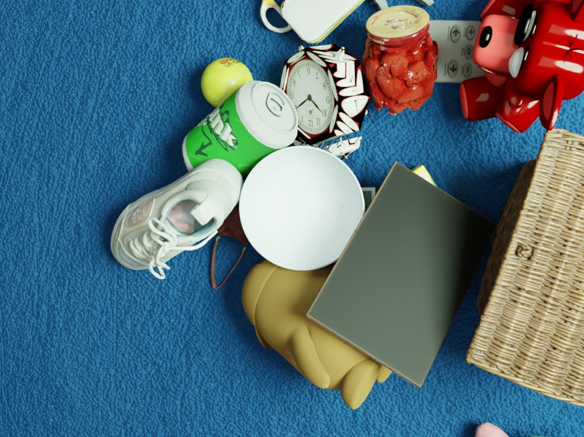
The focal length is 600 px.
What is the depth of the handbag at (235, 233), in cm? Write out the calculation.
Opposite edges: (239, 214), (211, 284)
True size ≈ 10.1 cm
Apparent size = sqrt((239 - 211)^2 + (284 - 214)^2) = 75 px
Depth = focal length * true size / apparent size = 600 * 10.1 / 75 = 80.8 cm
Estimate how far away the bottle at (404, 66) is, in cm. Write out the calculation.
Opposite edges: (398, 5), (398, 113)
True size ≈ 12.6 cm
Apparent size = 113 - 5 = 108 px
Depth = focal length * true size / apparent size = 600 * 12.6 / 108 = 70.0 cm
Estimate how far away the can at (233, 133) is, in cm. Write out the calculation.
Opposite edges: (188, 170), (282, 90)
True size ≈ 14.9 cm
Apparent size = sqrt((282 - 188)^2 + (170 - 90)^2) = 123 px
Depth = focal length * true size / apparent size = 600 * 14.9 / 123 = 72.7 cm
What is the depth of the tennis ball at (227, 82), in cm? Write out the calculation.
Opposite edges: (204, 96), (245, 65)
True size ≈ 6.6 cm
Apparent size = sqrt((245 - 204)^2 + (96 - 65)^2) = 51 px
Depth = focal length * true size / apparent size = 600 * 6.6 / 51 = 77.6 cm
